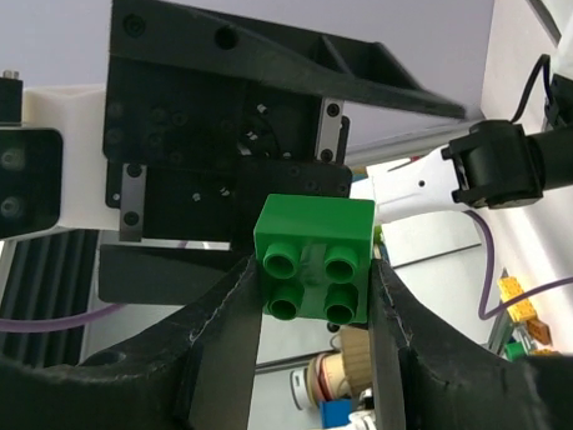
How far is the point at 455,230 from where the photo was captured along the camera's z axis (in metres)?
2.437

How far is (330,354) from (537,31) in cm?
215.7

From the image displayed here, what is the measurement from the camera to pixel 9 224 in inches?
7.35

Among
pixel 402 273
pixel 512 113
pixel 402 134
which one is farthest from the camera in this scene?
pixel 402 273

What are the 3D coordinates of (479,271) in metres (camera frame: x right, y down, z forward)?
(0.929, 0.273, 2.281)

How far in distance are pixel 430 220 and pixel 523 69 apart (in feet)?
6.476

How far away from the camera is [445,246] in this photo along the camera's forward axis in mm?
2418

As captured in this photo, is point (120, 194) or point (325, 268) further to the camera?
point (120, 194)

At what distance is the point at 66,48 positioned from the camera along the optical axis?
2.194 feet

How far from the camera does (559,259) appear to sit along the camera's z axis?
65.8 centimetres

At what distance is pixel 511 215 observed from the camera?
2.718 ft

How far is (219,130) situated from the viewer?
0.191m

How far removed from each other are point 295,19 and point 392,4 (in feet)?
0.450

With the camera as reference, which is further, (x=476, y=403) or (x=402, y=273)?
(x=402, y=273)

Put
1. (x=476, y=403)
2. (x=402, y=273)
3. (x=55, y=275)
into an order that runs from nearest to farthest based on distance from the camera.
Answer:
(x=476, y=403) → (x=402, y=273) → (x=55, y=275)

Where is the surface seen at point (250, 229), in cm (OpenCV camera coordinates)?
(-1.5, 0.6, 20.7)

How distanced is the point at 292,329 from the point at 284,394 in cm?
34.9

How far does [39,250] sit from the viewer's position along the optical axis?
2.957m

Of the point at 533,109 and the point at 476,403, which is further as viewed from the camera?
the point at 533,109

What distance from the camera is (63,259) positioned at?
3.045 m

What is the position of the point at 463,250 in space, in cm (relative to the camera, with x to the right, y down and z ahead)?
(88.1, 17.7, 236.9)

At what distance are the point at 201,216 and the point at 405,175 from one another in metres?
0.345

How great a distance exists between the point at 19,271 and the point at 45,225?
9.827 feet
